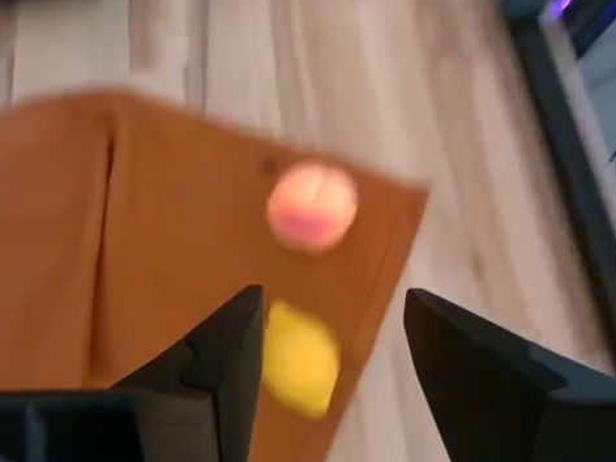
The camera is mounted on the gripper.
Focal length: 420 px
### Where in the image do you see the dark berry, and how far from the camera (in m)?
The camera can't see the dark berry from here.

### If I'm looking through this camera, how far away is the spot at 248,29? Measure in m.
0.334 m

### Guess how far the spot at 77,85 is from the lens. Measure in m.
0.317 m

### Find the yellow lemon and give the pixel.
298,358

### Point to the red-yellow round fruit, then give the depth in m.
313,205, 0.247 m

